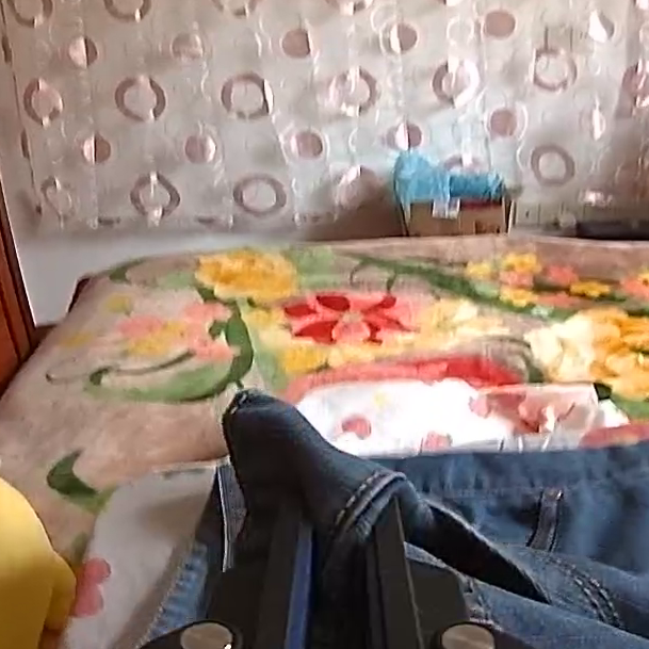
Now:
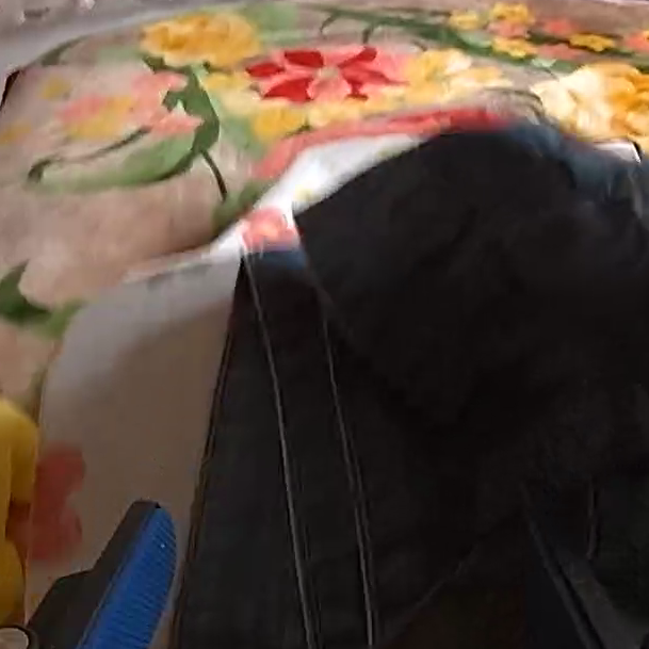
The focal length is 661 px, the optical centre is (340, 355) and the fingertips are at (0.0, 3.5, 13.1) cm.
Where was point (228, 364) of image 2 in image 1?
[198, 540]
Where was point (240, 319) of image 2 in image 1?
[210, 508]
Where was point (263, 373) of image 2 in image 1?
[220, 548]
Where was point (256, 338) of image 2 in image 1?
[219, 524]
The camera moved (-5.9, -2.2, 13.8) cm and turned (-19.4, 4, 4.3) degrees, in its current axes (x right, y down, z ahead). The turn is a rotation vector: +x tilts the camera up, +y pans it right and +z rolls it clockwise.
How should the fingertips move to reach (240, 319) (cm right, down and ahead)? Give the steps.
In image 1: (210, 508)
Lens distortion: small
With the camera's turn undone = (210, 508) rotated by (19.4, -4, -4.3) degrees = (168, 293)
Disparity in x = 168 - 240 = -72 px
Pixels from centre = 168 - 340 = -172 px
Depth = (focal length * move right - pixels from centre * move ahead) / disparity = (661 * (-5.9) - (-172) * 13.8) / (-72) = (-3899.9 - (-2373.6)) / (-72) = -1526.3 / (-72) = 21.2 cm
Right of the camera = (x - centre x) * depth / focal length = (240 - 340) * 21.2 / 661 = -3.2 cm
Down from the camera = (y - centre y) * depth / focal length = (319 - 355) * 21.2 / 661 = -1.2 cm
From the fingertips = (right, down, depth) - fingertips = (-3.2, -1.2, 21.2) - (0.0, 3.5, 13.1) = (-3.2, -4.7, 8.1) cm
If I closed now, would that point be between the fingertips? no
